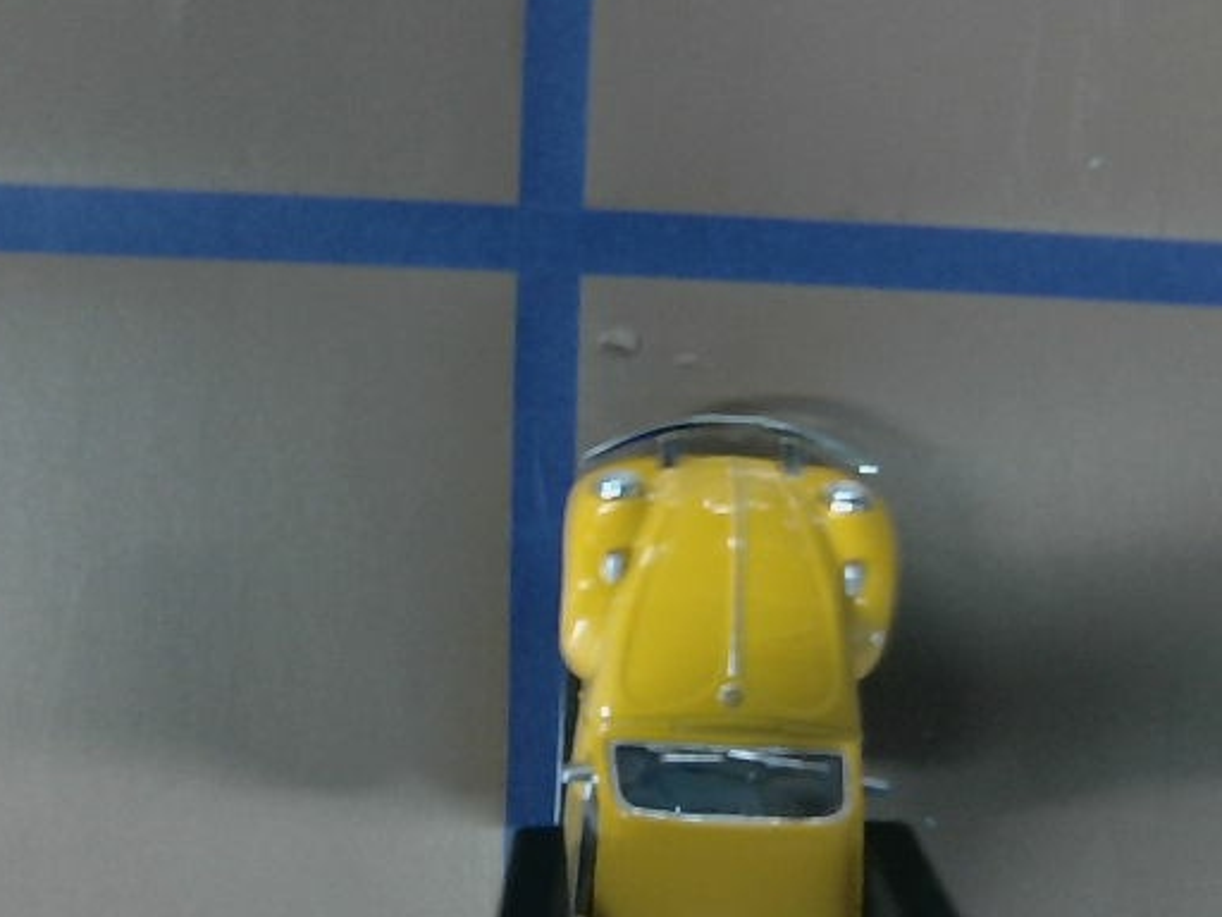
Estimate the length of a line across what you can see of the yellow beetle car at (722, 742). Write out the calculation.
Physical size ≈ 3.9 cm
Opposite edges: (571, 742), (860, 742)
Size in the image = 860 − 571 = 289 px
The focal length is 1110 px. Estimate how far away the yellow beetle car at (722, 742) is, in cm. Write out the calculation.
Distance = focal length × physical size / size in the image = 1110 × 3.9 / 289 = 15.0 cm
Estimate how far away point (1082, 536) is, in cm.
18.1
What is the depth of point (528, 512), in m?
0.177
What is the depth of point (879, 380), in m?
0.177
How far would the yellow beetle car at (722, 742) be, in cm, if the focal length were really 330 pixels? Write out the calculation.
Distance = focal length × physical size / size in the image = 330 × 3.9 / 289 = 4.5 cm
